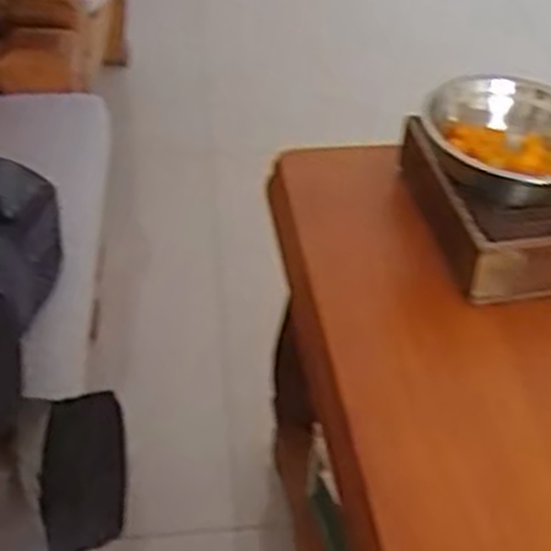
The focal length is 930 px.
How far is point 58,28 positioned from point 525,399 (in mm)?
707

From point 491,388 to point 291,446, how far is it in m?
0.461

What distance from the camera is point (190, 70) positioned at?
6.472 ft

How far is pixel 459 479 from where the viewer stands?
2.218ft

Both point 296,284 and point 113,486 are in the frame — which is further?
point 296,284

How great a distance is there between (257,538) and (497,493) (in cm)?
53.2

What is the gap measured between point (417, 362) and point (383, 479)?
0.371 ft

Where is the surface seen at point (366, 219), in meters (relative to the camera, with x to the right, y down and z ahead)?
(0.087, -0.054, 0.883)

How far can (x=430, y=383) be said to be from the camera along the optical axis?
73.0cm

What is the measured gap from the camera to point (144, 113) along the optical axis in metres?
1.823

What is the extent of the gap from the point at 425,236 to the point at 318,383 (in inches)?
7.51

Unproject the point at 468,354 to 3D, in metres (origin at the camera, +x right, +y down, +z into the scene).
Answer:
(0.158, 0.064, 0.756)

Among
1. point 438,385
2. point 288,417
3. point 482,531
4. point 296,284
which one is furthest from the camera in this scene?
point 288,417

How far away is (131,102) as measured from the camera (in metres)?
1.837

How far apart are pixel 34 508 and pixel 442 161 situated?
435 mm

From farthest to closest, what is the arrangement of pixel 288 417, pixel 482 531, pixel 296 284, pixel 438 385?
pixel 288 417 > pixel 296 284 > pixel 438 385 > pixel 482 531

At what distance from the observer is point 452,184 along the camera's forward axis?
0.826 m

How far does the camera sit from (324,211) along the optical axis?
882 mm

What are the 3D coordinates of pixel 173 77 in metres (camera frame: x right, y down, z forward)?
(-0.208, -0.408, 1.931)

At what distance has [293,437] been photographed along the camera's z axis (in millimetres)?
1150

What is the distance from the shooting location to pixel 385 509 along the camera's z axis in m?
0.654

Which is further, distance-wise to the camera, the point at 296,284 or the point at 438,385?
the point at 296,284

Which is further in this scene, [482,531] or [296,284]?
[296,284]
